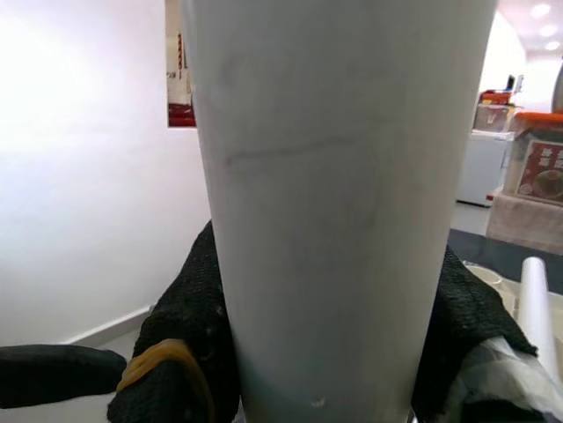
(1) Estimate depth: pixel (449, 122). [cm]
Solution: About 5.7 centimetres from the camera.
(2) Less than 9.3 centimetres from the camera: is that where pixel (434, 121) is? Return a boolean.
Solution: true
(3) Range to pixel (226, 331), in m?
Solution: Depth: 0.061 metres.
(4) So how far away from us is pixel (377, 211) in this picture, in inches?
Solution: About 2.3 inches from the camera.
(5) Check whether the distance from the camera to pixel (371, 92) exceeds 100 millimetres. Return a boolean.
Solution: false
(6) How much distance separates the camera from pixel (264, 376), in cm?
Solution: It's roughly 5.9 centimetres from the lens.
